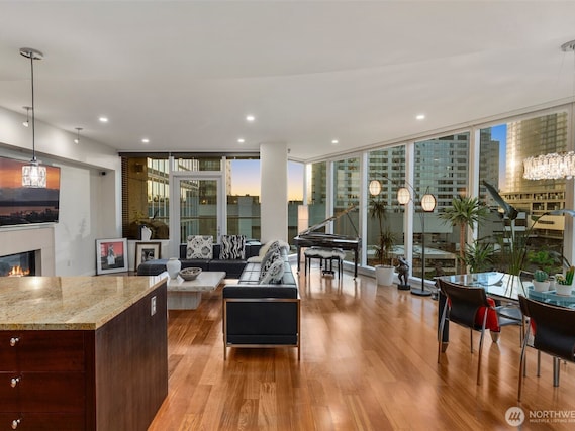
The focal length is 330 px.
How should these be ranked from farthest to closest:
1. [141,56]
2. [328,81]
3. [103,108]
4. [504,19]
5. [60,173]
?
[60,173] → [103,108] → [328,81] → [141,56] → [504,19]

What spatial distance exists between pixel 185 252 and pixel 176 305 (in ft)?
6.50

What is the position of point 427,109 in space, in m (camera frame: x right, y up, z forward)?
(1.92, 1.45, 4.56)

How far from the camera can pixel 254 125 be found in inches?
215

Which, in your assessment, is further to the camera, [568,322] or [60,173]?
[60,173]

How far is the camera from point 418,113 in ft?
15.6

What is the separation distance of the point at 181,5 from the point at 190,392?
2.77 metres

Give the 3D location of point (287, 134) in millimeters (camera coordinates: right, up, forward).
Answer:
(-7, 1510, 6102)

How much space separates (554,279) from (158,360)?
3.53 meters

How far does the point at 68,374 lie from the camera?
1.55 meters

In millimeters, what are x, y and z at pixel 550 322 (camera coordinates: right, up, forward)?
(1838, -751, 2366)

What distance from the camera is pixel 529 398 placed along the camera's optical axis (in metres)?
2.67

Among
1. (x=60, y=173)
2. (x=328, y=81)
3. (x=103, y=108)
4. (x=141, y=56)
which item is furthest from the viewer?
(x=60, y=173)

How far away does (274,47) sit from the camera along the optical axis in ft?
7.50

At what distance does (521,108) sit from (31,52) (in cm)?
554

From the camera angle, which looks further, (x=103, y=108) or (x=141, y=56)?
(x=103, y=108)

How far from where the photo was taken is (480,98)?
4.12m

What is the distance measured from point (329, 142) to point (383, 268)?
8.96ft

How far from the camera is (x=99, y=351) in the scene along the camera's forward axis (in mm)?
1569

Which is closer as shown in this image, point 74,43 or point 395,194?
point 74,43

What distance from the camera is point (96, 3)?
1739mm

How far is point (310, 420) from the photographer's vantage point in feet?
7.69

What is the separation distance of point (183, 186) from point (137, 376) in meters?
6.33
